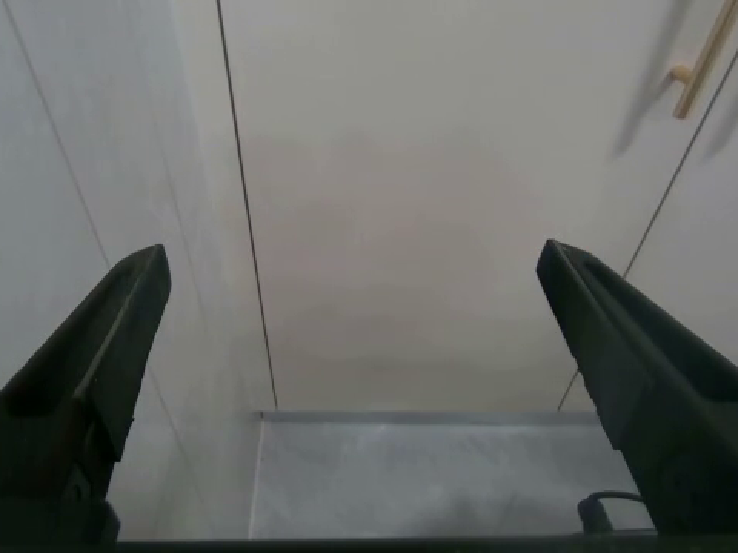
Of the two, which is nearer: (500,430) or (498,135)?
(498,135)

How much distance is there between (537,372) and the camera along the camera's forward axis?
2.207ft

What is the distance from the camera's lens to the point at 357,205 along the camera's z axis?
47.5 cm

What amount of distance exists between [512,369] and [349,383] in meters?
0.213

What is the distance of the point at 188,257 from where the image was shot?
387mm

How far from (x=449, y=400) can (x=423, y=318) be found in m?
0.176

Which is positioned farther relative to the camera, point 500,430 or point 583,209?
point 500,430

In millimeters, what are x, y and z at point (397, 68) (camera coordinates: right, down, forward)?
(21, -162, 393)

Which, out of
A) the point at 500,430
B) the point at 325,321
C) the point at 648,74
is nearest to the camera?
the point at 648,74

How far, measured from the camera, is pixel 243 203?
1.526 feet

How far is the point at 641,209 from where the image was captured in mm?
499

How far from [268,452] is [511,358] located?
1.226ft

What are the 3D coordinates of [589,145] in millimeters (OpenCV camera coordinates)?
(190, -114, 451)

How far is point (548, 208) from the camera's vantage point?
0.493 m

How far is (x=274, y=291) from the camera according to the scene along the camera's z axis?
54.2cm

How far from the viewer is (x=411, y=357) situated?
63.6cm

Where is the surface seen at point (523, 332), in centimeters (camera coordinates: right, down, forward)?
(18.3, 6.7, 61.5)

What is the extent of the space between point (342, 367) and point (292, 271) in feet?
0.579

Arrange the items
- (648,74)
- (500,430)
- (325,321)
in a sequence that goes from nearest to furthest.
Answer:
(648,74), (325,321), (500,430)

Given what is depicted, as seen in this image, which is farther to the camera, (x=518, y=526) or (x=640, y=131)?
(x=518, y=526)

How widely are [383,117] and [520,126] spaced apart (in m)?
0.116

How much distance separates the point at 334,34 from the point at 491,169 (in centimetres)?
18.2

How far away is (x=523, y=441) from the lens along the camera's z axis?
78.7cm
